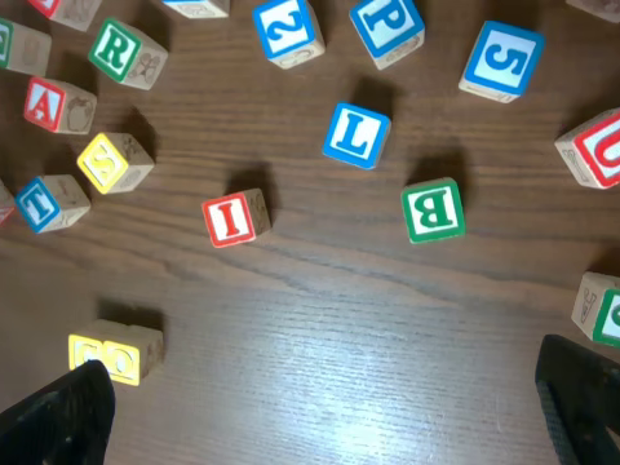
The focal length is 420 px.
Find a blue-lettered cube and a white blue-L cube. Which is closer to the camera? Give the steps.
Blue-lettered cube: pixel (504, 57), depth ≈ 20.5 cm
White blue-L cube: pixel (286, 23), depth ≈ 22.9 cm
Comparison: 20.5 < 22.9
Closer: blue-lettered cube
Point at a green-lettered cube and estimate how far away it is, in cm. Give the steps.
Position in the image: (433, 206)
Endpoints: (428, 182), (439, 239)
Size in pixels = √((439 − 428)² + (239 − 182)²) = 58 px
True size ≈ 3.2 cm
Depth = focal length × true size / size in pixels = 420 × 3.2 / 58 = 23.2 cm
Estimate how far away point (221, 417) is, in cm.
32.0
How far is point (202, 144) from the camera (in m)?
0.285
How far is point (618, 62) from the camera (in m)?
0.218
